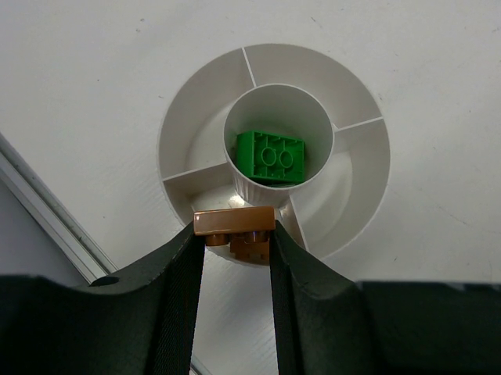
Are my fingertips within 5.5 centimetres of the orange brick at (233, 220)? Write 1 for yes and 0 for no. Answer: 1
